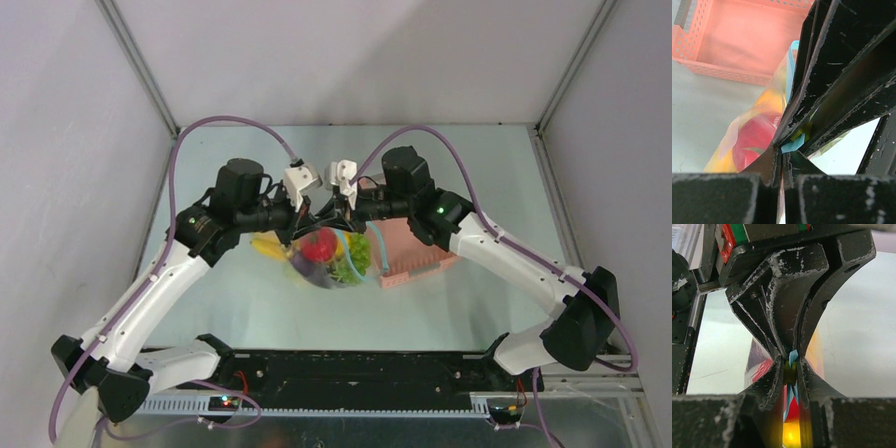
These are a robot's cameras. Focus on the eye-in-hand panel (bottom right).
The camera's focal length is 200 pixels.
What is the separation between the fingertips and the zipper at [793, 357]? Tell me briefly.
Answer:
From the fingertips, the distance to the zipper at [793, 357] comes to 1.8 centimetres.
